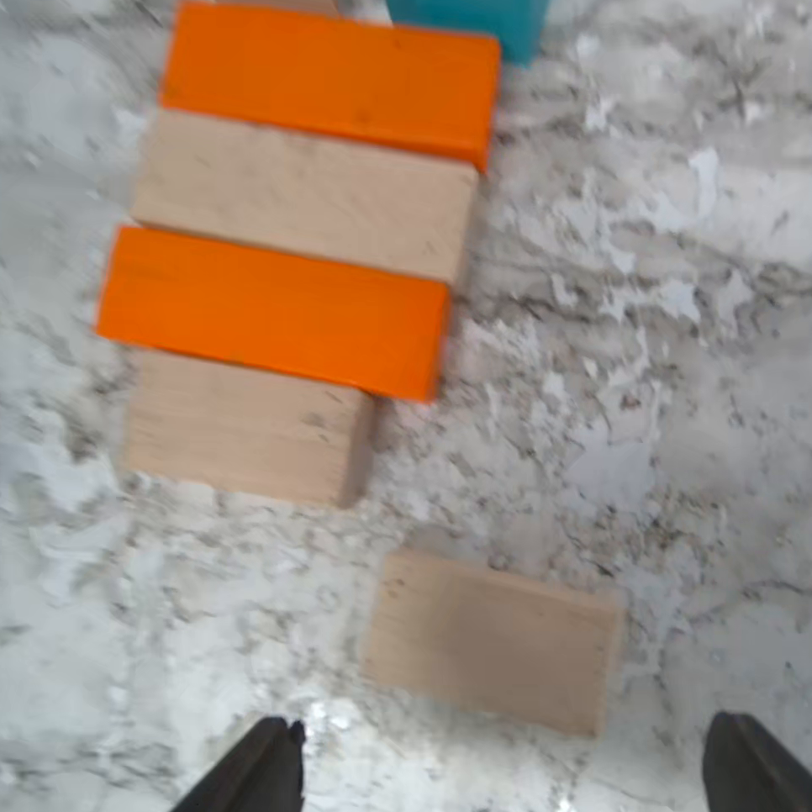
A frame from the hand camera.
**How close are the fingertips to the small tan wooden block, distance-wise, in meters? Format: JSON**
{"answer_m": 0.040}

